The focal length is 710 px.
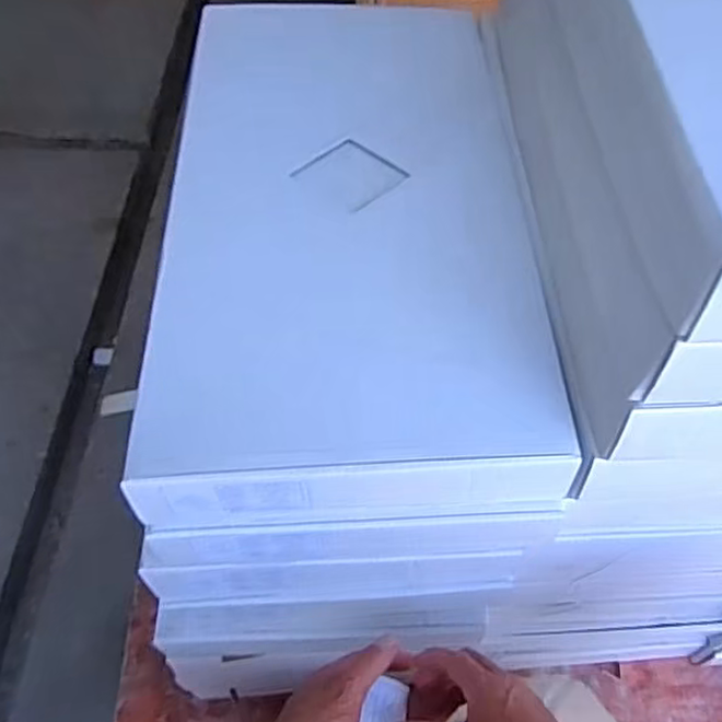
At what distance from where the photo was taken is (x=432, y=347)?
578 mm

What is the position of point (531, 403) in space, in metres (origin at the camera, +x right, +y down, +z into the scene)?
(0.131, 0.033, 0.531)

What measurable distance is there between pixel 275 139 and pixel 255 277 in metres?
0.192

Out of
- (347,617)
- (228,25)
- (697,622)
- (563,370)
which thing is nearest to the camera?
(563,370)

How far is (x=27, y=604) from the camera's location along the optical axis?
119.1 centimetres

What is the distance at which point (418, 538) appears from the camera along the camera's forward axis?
592 millimetres

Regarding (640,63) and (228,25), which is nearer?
(640,63)

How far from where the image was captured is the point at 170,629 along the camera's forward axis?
67.9cm

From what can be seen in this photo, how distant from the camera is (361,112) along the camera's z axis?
2.525 feet

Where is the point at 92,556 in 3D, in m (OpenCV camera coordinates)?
(-0.423, 0.318, 1.189)

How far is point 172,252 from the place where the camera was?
0.600m

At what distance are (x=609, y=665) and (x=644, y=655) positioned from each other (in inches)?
1.85

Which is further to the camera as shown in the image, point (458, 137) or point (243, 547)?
point (458, 137)

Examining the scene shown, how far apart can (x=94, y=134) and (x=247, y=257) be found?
4.873 feet

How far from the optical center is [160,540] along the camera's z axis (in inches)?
21.73

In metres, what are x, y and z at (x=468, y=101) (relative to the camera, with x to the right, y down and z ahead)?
(0.117, -0.269, 0.764)

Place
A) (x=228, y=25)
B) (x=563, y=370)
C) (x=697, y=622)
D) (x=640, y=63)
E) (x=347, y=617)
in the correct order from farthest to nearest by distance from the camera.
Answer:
(x=228, y=25) > (x=697, y=622) > (x=347, y=617) > (x=563, y=370) > (x=640, y=63)

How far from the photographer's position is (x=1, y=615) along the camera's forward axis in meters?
1.190

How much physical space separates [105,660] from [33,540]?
26.5 centimetres

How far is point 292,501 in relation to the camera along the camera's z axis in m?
0.516

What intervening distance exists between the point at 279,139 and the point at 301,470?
362mm

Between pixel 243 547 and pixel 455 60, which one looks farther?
pixel 455 60

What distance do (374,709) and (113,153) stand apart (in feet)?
5.545
